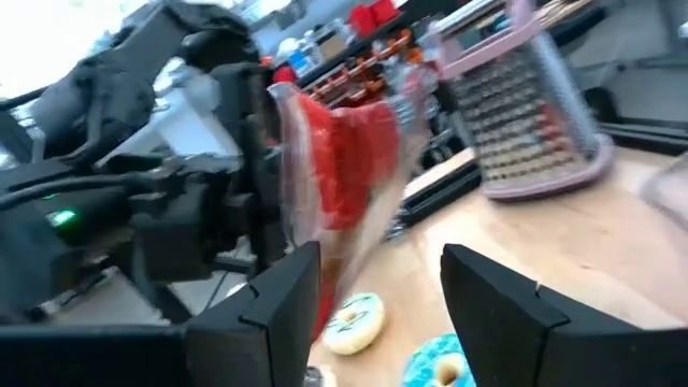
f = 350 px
- The white-iced doughnut at (x=355, y=326) closer than 0.17 m to the fingertips? True or false?
- false
